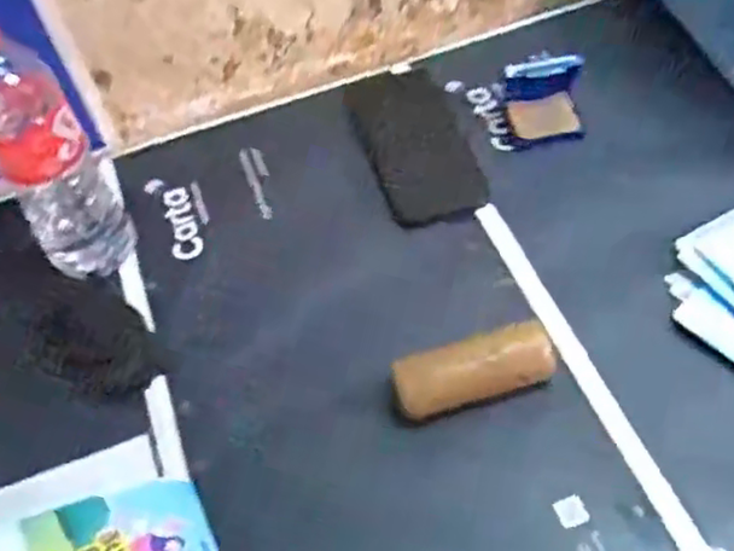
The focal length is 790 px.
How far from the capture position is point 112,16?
26.12 inches

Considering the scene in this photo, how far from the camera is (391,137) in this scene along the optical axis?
724 millimetres

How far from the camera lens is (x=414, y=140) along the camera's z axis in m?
0.718

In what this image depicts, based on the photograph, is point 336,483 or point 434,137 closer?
point 336,483

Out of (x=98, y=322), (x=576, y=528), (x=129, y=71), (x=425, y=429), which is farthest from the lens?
(x=129, y=71)

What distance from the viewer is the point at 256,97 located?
78.0 cm

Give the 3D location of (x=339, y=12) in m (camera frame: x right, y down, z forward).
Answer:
(-0.025, -0.245, 0.741)

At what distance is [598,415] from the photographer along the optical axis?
0.528 metres

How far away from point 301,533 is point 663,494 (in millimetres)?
232

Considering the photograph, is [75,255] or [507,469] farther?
[75,255]

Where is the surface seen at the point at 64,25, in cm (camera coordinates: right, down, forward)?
(-24.5, -20.3, 65.4)

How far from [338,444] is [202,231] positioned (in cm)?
23.3

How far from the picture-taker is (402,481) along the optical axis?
52.8 centimetres

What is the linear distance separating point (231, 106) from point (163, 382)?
0.308m

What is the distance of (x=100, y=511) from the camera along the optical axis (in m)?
0.485

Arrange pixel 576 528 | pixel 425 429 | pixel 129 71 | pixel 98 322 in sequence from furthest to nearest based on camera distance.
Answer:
1. pixel 129 71
2. pixel 98 322
3. pixel 425 429
4. pixel 576 528

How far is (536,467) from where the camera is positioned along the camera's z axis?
0.513 metres

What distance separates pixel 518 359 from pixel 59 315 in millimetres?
368

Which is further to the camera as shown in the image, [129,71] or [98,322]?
[129,71]

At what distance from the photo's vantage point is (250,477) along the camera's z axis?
1.747 ft

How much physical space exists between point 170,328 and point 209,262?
0.216 feet

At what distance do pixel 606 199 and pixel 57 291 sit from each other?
0.453 m

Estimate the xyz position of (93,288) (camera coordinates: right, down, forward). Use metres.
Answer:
(-0.221, 0.010, 0.651)
